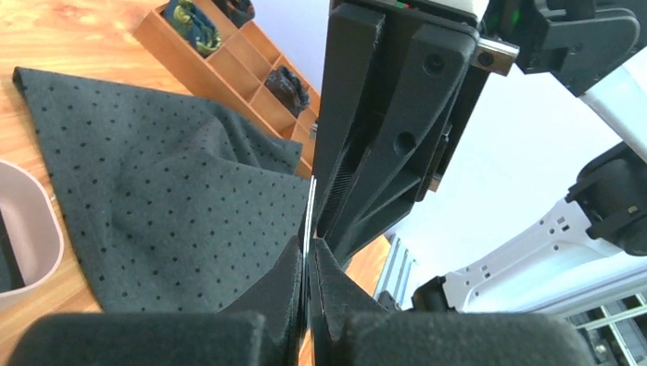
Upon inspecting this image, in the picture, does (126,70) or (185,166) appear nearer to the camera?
(185,166)

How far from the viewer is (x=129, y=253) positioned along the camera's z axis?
1.160 ft

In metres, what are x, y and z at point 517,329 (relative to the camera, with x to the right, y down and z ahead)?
(0.016, 0.012, 0.034)

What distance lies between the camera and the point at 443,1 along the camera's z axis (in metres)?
0.16

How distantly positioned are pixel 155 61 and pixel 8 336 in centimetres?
39.1

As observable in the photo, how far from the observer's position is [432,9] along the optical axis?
0.517ft

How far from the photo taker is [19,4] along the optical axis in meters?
0.41

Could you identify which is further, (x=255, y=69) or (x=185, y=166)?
(x=255, y=69)

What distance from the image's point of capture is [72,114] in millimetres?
362

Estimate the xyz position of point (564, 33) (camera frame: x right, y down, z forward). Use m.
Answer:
(0.127, -0.078, 0.214)

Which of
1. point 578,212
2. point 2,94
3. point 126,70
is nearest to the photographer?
point 2,94

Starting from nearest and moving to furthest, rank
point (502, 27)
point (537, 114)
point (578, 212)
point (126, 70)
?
point (502, 27) < point (578, 212) < point (126, 70) < point (537, 114)

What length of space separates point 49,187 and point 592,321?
5230mm

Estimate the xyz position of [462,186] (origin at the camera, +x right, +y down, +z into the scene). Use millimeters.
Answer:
(282, 8, 826)

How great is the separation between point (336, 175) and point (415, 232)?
0.75 metres

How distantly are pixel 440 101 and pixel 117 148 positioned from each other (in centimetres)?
32.1

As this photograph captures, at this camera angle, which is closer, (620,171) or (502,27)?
(502,27)

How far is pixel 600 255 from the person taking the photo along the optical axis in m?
0.41

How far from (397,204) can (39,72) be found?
351 mm

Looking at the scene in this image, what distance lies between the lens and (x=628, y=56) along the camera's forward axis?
236 mm

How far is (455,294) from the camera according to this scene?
52.3 centimetres

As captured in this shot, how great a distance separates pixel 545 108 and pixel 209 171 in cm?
63.0

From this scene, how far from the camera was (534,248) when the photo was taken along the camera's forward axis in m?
0.45
